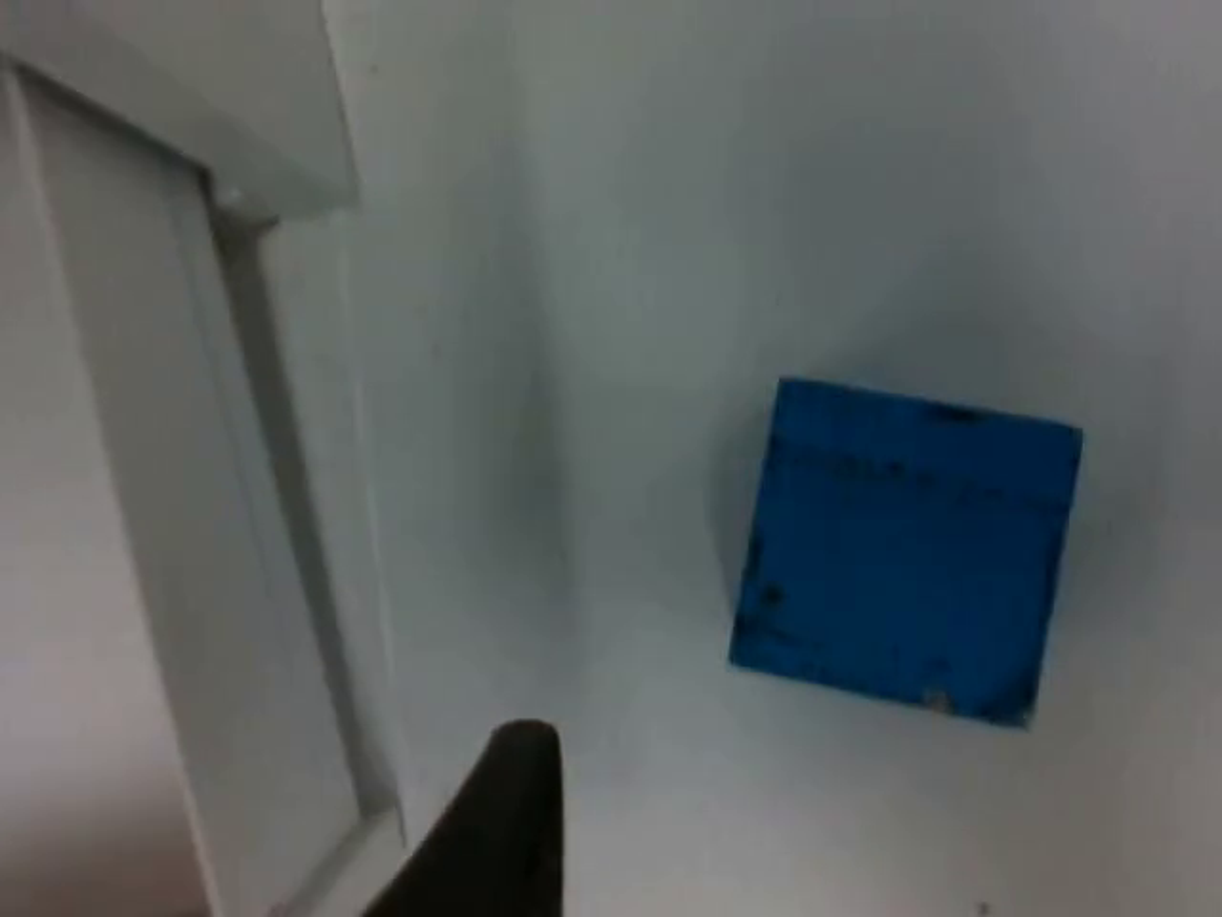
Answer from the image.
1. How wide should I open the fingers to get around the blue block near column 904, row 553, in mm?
50 millimetres.
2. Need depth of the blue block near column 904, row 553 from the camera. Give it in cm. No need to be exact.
20 centimetres.
